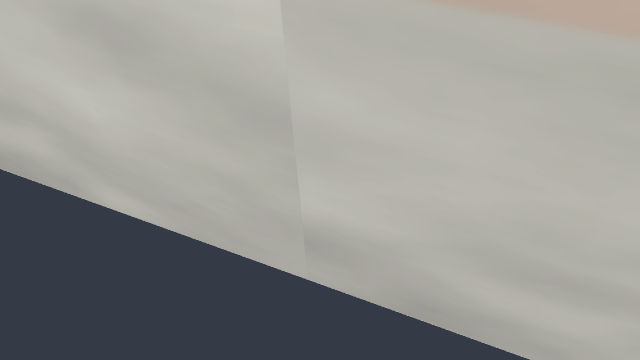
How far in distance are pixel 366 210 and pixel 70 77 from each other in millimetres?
1091

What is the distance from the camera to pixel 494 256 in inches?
53.06

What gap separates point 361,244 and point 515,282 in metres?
0.524

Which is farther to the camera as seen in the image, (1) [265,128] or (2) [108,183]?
(2) [108,183]

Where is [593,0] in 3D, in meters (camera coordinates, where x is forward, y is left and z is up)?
(0.711, -0.445, 0.292)

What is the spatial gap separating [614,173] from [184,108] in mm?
1162

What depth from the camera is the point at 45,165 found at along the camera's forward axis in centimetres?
218.2

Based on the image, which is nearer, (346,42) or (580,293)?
(346,42)

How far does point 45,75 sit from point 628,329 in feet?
6.924

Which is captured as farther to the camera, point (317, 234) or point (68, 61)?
point (317, 234)

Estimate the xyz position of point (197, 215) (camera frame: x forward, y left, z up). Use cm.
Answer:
(195.1, 54.7, -15.9)

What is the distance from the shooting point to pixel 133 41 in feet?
3.986

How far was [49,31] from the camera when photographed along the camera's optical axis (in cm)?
132.5

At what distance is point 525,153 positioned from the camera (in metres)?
1.000

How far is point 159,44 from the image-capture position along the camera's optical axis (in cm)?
118.4

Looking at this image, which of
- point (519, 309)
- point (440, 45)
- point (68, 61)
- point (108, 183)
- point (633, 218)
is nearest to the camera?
point (440, 45)

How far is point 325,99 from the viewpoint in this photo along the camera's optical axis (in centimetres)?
110.8

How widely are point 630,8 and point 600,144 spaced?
0.993 ft

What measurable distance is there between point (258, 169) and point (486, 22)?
882 millimetres

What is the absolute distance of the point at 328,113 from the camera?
1.142 meters

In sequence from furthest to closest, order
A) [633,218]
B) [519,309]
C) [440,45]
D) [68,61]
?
[519,309]
[68,61]
[633,218]
[440,45]

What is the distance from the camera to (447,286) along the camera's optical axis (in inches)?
62.88

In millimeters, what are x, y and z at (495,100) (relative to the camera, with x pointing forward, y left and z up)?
(923, -371, 168)
